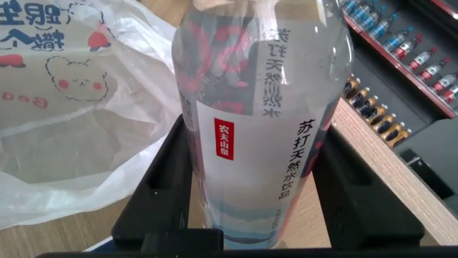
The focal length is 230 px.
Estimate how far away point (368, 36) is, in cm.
166.8
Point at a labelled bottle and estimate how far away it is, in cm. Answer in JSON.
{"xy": [408, 46], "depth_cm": 166.6}
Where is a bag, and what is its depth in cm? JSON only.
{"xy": [89, 102], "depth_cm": 32.6}
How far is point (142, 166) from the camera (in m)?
0.213
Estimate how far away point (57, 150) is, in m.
0.260
